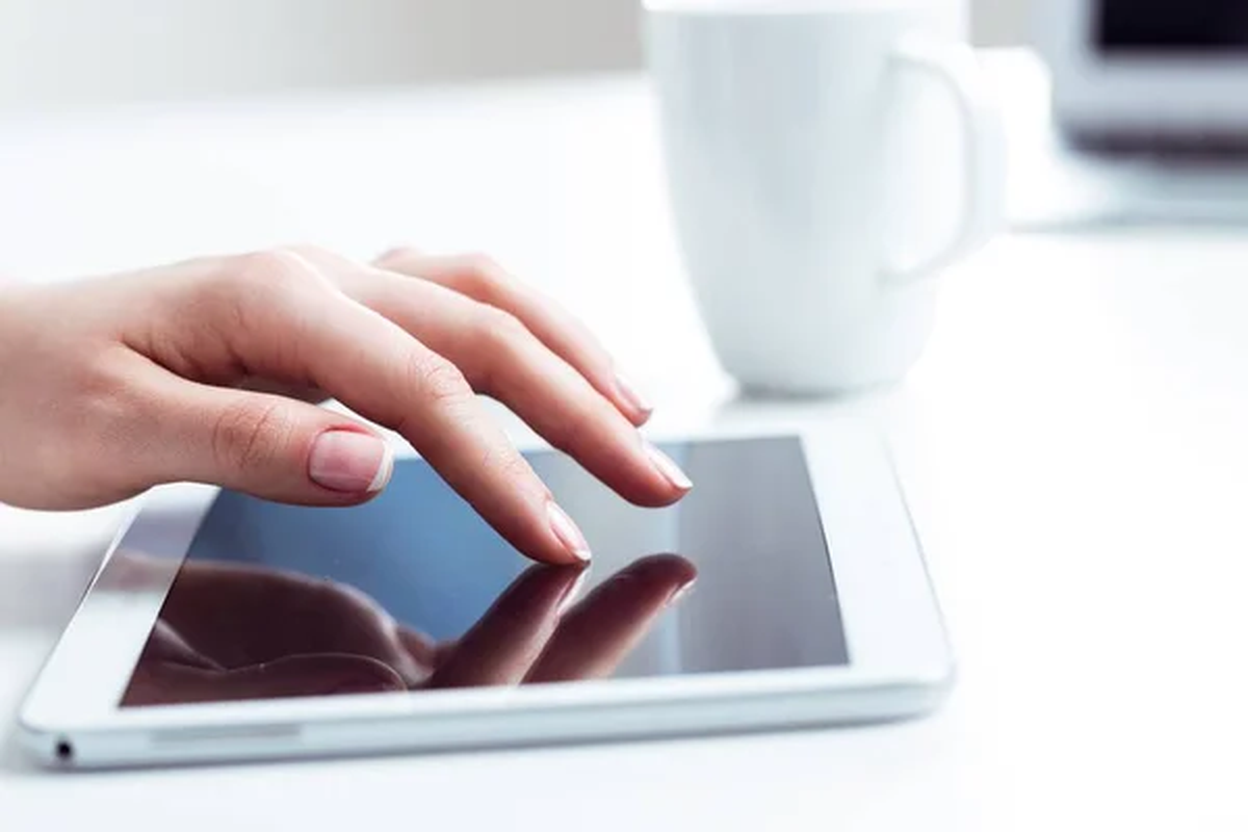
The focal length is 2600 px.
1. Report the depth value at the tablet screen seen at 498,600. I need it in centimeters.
59.7 cm
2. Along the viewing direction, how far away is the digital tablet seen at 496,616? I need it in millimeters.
588 mm
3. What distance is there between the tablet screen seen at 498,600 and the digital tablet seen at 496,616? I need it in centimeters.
1.0 cm
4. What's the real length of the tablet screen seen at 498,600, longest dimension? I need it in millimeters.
155 mm
